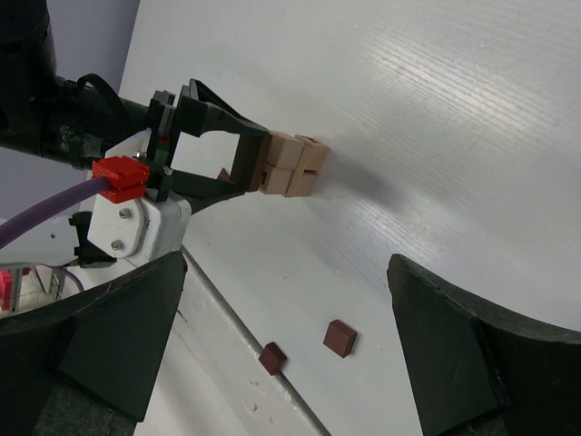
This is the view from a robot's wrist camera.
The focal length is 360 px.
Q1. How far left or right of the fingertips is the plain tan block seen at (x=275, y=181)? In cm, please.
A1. left by 1.9

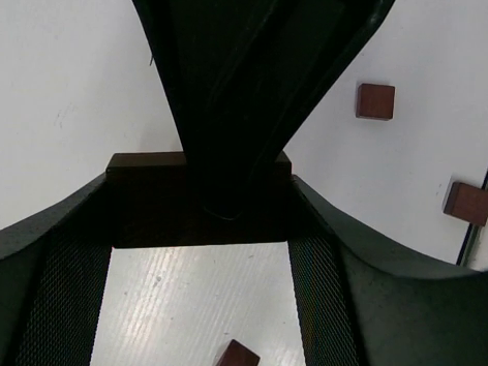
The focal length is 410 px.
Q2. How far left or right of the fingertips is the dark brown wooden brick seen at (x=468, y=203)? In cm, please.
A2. right by 21.9

